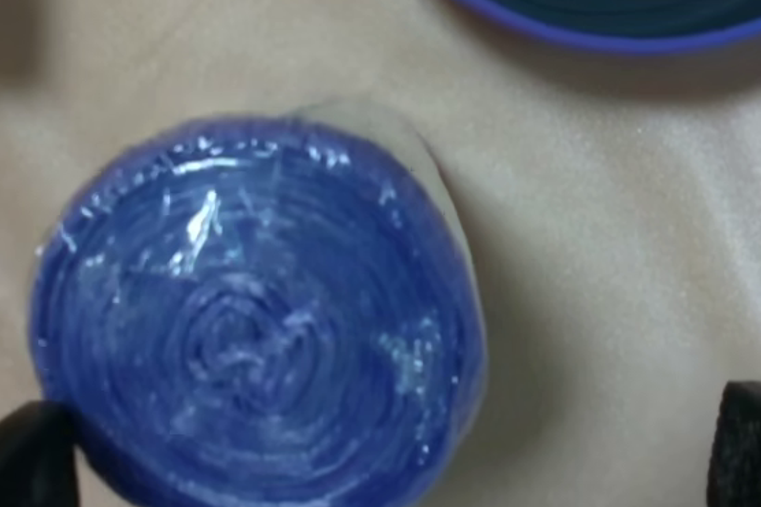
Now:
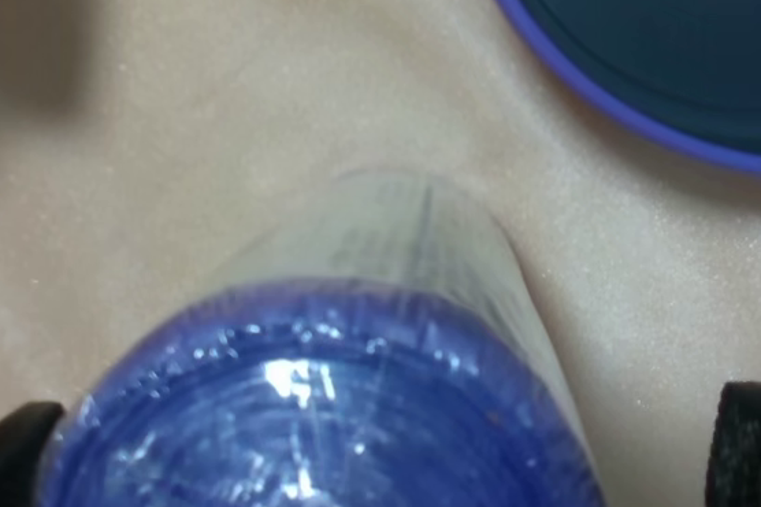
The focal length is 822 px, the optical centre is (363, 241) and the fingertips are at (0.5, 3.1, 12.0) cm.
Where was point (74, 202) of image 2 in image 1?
[43, 160]
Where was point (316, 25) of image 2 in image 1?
out of view
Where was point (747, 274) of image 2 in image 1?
[639, 157]
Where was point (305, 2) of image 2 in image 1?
out of view
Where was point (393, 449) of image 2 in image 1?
[294, 232]
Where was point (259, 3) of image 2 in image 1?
out of view
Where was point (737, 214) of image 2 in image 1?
[623, 105]
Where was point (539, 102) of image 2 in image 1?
[441, 25]
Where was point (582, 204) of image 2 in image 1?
[488, 111]
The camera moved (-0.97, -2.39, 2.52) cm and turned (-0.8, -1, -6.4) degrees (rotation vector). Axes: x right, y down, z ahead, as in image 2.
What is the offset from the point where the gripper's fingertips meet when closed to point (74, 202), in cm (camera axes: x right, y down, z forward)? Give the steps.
Same point in image 1: (43, 160)
Lens distortion: small
Without the rotation = (43, 160) rotated by (0.8, 1, 6.4) degrees = (70, 115)
Disparity in y = 115 - 202 = -87 px
Pixels from centre = 115 - 241 = -126 px
Depth = (focal length * move down - pixels from centre * move ahead) / disparity = (822 * (-2.39) - (-126) * 2.52) / (-87) = (-1964.58 - (-317.52)) / (-87) = -1647.06 / (-87) = 18.9 cm
Right of the camera = (x - centre x) * depth / focal length = (74 - 363) * 18.9 / 822 = -6.6 cm
Down from the camera = (y - centre y) * depth / focal length = (202 - 241) * 18.9 / 822 = -0.9 cm
From the fingertips = (right, down, depth) - fingertips = (-6.6, -0.9, 18.9) - (0.5, 3.1, 12.0) = (-7.1, -4.0, 6.9) cm
Is that point where the fingertips would close? no
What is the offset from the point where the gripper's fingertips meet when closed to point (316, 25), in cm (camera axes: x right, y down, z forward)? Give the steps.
Same point in image 1: out of view, so can't triangulate
Depth by eye: about 18.5 cm
Right of the camera = (x - centre x) * depth / focal length = (316 - 363) * 18.5 / 822 = -1.1 cm
Down from the camera = (y - centre y) * depth / focal length = (25 - 241) * 18.5 / 822 = -4.9 cm
From the fingertips = (right, down, depth) - fingertips = (-1.1, -4.9, 18.5) - (0.5, 3.1, 12.0) = (-1.6, -8.0, 6.5) cm
Is that point where the fingertips would close? no
